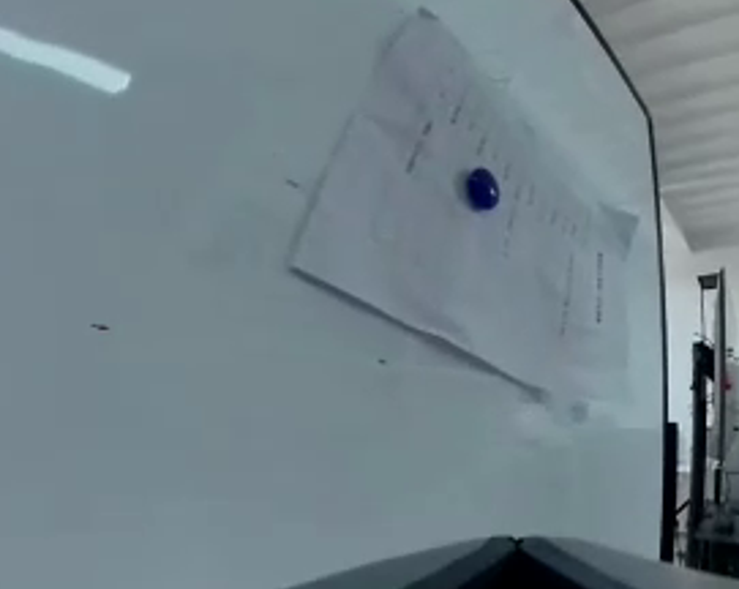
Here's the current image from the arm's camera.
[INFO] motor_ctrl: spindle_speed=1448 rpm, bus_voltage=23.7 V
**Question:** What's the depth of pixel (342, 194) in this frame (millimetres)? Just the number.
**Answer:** 210

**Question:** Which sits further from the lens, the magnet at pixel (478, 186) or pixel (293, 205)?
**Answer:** magnet at pixel (478, 186)

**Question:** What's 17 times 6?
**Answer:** 102

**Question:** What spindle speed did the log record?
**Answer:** 1448 rpm

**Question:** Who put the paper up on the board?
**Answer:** The photo can't show who put it there.

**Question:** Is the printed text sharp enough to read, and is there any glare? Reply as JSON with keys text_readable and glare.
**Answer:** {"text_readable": false, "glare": true}

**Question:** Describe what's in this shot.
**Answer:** A tilted wrist-camera view of a whiteboard with a creased sheet of printed paper held up by a round blue magnet, with part of a room at the right and dark gripper parts at the bottom edge.

